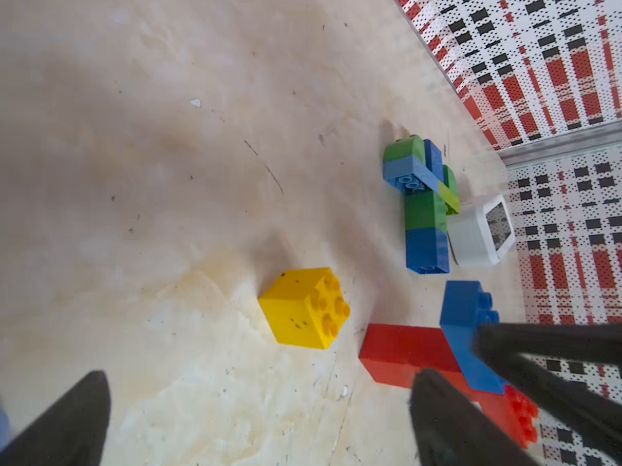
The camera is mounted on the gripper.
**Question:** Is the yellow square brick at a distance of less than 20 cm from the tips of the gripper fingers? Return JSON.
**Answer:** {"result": true}

